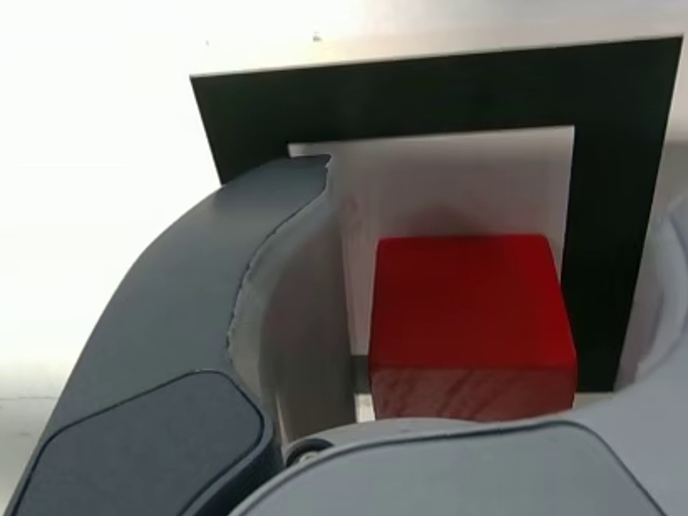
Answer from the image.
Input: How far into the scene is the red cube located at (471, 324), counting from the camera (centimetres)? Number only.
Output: 13.2
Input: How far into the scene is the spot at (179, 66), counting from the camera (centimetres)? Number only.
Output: 13.4
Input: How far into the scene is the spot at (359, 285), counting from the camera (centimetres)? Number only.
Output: 16.8
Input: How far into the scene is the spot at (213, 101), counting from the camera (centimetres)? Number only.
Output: 13.9
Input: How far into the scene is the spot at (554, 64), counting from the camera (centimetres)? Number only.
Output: 12.6
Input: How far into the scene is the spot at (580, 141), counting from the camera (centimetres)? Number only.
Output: 13.7
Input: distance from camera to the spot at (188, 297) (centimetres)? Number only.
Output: 8.8
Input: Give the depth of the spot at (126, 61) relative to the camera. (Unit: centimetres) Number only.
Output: 13.4
